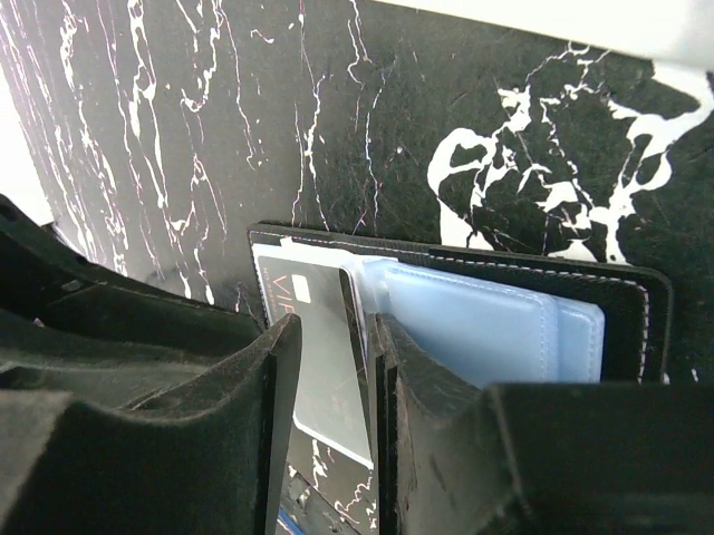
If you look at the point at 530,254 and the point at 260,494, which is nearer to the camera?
the point at 260,494

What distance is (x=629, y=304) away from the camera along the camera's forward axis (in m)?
0.093

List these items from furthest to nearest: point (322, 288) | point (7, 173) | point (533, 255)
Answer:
point (7, 173)
point (322, 288)
point (533, 255)

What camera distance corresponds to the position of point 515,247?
10.9 cm

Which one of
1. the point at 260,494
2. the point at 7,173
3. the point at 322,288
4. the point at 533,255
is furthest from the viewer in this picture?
the point at 7,173

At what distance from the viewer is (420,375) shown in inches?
3.49

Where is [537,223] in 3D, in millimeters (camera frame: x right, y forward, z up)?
(42, 103, 11)

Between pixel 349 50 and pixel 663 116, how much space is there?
0.081m

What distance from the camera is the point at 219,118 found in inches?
7.31

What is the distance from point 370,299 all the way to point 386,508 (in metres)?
0.064

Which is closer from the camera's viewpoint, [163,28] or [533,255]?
[533,255]

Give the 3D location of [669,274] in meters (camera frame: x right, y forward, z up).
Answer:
(0.063, 0.087, -0.001)

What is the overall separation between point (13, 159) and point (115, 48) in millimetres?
397

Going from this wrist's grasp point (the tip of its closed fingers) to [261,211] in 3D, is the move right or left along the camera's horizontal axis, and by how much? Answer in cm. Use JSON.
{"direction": "left", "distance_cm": 3.3}

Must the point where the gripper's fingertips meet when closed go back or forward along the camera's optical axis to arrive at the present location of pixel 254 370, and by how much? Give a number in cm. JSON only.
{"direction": "back", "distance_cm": 5.8}

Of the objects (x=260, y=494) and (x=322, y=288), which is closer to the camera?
(x=260, y=494)

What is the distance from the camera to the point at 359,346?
0.157 metres

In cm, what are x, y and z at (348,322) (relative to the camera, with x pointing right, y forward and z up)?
(-0.3, 15.6, -1.8)

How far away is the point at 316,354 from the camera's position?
0.586ft

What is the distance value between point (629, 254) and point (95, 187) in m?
0.392

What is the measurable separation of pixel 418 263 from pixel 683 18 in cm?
7.9

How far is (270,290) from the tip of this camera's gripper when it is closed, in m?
0.043

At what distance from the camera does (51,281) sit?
169 mm

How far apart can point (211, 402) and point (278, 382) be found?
28mm

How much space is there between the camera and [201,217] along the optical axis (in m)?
0.234

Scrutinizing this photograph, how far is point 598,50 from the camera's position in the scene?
0.082 meters

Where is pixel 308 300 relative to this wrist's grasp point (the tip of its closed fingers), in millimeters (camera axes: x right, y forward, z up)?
(-11, 18, 6)
